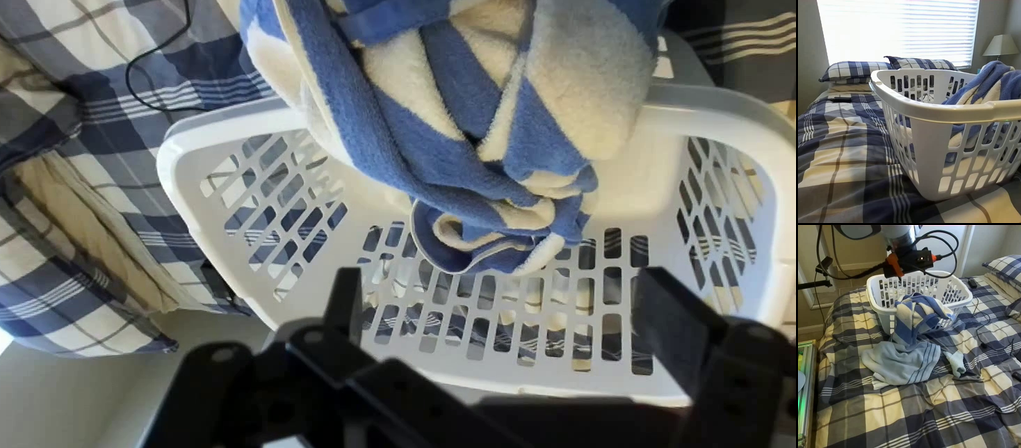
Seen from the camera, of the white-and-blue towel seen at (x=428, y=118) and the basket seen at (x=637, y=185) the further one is the basket.
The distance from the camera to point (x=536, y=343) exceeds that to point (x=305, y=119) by 26.4 cm.
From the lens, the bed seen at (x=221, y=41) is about 67.8 cm away.
